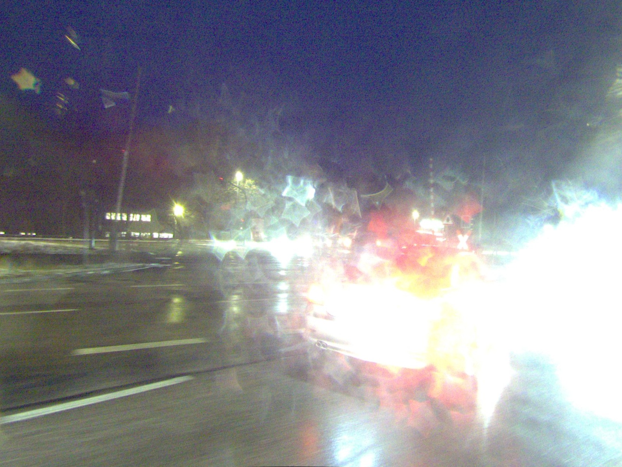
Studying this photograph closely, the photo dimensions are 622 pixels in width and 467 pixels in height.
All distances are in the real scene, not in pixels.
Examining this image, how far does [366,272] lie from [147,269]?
41.9 ft

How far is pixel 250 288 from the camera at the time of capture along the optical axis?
10974 millimetres

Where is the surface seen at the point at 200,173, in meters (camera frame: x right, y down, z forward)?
(-15.07, -7.83, 51.67)

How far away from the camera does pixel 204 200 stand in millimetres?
51717

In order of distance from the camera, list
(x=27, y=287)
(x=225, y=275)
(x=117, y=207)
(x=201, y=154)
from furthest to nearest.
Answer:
(x=201, y=154), (x=117, y=207), (x=225, y=275), (x=27, y=287)

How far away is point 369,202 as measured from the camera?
69.7 m

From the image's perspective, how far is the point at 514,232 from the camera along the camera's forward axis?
53.4 metres

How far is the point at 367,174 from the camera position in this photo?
68902 millimetres

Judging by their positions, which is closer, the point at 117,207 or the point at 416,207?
the point at 416,207

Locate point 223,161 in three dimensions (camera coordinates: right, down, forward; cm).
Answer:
(-1132, -891, 4908)

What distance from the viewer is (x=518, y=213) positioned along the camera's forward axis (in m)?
53.1

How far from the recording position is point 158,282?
11.4 meters

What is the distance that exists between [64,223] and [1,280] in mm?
37660

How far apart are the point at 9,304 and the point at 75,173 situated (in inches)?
1957

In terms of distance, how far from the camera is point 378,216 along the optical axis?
6860 centimetres

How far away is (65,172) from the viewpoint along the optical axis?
136 feet

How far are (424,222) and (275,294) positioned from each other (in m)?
13.3

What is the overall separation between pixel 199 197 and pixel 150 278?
41.4 m

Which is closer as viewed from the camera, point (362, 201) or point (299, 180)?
point (299, 180)

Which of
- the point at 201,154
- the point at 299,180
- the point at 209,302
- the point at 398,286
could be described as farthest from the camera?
the point at 299,180

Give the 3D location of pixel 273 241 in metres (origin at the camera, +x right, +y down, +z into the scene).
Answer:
(-4.22, 0.82, 43.15)

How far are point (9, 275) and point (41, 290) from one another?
262cm
